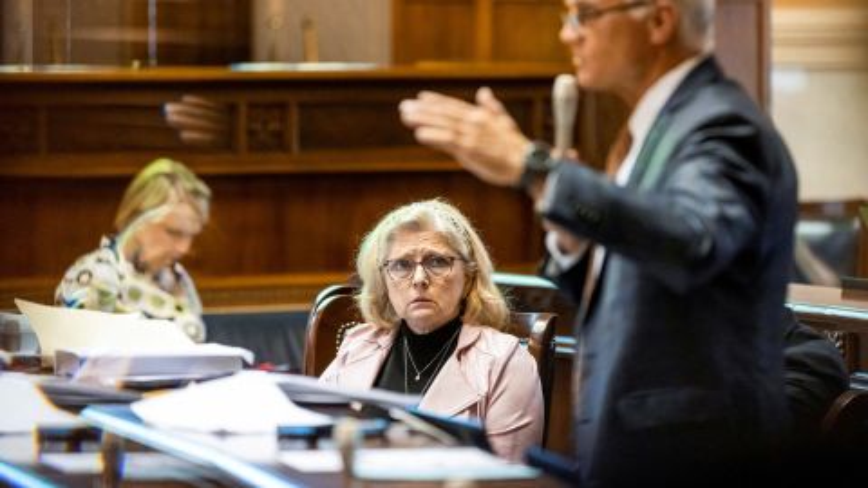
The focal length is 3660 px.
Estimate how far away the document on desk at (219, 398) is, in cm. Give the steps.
Edge pixels: (138, 416), (327, 416)
Actual span ~ 27.2 cm
Span in the image = 327 - 138 = 189 px
Depth = focal length * actual span / span in the image = 3660 * 27.2 / 189 = 526.7 cm
